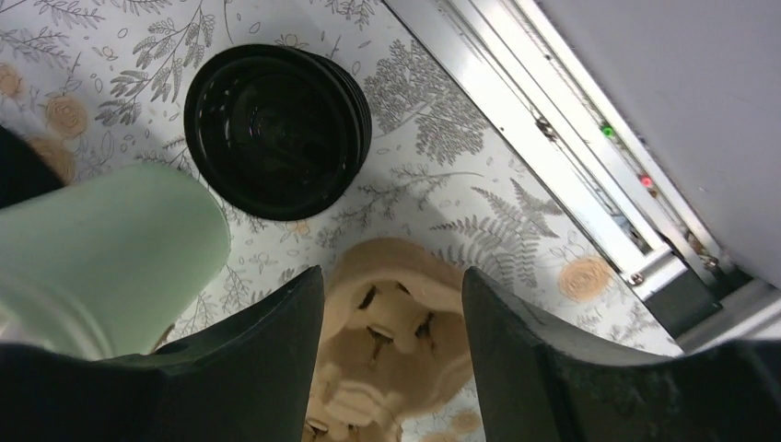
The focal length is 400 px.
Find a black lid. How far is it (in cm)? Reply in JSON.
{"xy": [274, 114], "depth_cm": 20.9}
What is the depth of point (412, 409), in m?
0.266
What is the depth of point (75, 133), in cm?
27.4
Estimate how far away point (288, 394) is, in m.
0.101
